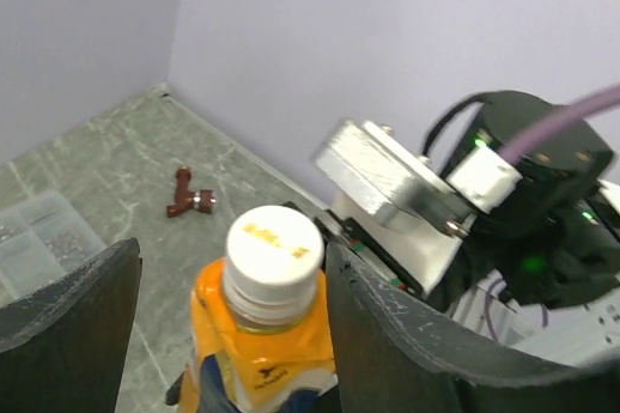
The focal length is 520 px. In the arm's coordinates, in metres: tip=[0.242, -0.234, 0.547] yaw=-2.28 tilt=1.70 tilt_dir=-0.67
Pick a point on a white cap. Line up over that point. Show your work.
White cap: pixel (274, 237)
Where the gripper would land: (224, 275)
Error right in the image ≈ 0.013 m
Error up in the image ≈ 0.011 m
Image right, in the arm's axes = (cos(yaw), sin(yaw)) = (cos(-2.28), sin(-2.28)) = (-0.651, -0.759)
Image up, in the arm's axes = (-sin(yaw), cos(yaw)) = (0.759, -0.651)
Move = error right * image right + error up * image up = 0.013 * (-0.651, -0.759) + 0.011 * (0.759, -0.651) = (0.000, -0.017) m
Goal = tip + move = (0.242, -0.234) + (0.000, -0.017) = (0.242, -0.251) m
Length of the move = sqrt(0.000^2 + (-0.017)^2) = 0.017 m
Already lined up (within 0.02 m)? 0.017 < 0.02, so yes
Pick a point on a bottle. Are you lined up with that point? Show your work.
Bottle: pixel (260, 371)
Where the gripper would land: (224, 275)
Error right in the image ≈ 0.019 m
Error up in the image ≈ -0.014 m
Image right, in the arm's axes = (cos(yaw), sin(yaw)) = (cos(-2.28), sin(-2.28)) = (-0.651, -0.759)
Image up, in the arm's axes = (-sin(yaw), cos(yaw)) = (0.759, -0.651)
Move = error right * image right + error up * image up = 0.019 * (-0.651, -0.759) + (-0.014) * (0.759, -0.651) = (-0.023, -0.005) m
Goal = tip + move = (0.242, -0.234) + (-0.023, -0.005) = (0.219, -0.239) m
Length of the move = sqrt((-0.023)^2 + (-0.005)^2) = 0.024 m
Lined up (within 0.02 m)? 0.024 >= 0.02, so no
